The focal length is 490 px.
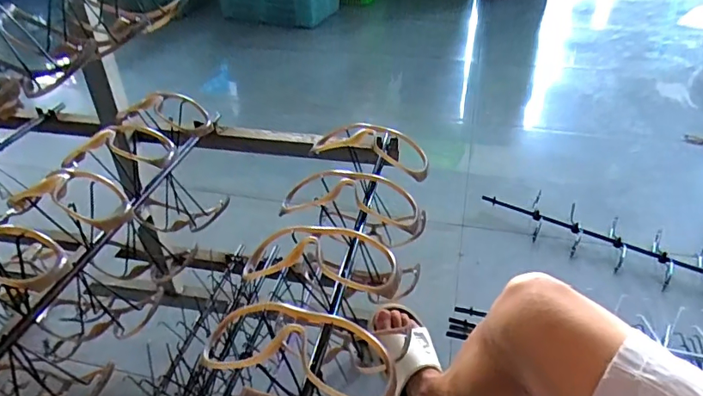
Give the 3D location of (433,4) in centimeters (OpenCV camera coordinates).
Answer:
(33.1, -77.7, 198.8)

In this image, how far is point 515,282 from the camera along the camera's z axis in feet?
1.580

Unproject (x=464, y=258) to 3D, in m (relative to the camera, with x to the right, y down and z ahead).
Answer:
(0.250, 0.134, 1.093)

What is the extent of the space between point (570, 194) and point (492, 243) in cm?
27.3

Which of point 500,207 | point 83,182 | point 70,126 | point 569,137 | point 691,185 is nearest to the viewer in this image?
point 83,182

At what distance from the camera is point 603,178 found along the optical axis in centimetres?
135.0

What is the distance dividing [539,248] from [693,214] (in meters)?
0.425

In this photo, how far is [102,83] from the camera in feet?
2.274

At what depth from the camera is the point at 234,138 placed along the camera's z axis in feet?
2.390

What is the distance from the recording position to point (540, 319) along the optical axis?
0.444 metres

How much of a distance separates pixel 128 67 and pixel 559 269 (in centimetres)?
180.7

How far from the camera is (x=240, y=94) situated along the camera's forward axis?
2130mm

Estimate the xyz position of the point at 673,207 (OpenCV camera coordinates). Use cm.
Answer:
(80.7, 2.5, 123.8)

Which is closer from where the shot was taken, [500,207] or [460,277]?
[460,277]

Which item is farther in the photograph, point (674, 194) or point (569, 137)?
point (569, 137)

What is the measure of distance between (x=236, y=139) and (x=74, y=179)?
271mm

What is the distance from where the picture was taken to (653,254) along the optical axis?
108.6 centimetres

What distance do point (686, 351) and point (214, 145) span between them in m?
0.845

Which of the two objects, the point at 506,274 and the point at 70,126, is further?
the point at 506,274

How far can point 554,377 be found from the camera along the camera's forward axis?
433mm

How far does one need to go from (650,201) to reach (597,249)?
10.62 inches

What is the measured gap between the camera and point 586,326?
0.432 meters

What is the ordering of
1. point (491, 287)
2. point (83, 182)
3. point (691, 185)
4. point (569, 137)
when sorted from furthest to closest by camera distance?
point (569, 137), point (691, 185), point (491, 287), point (83, 182)
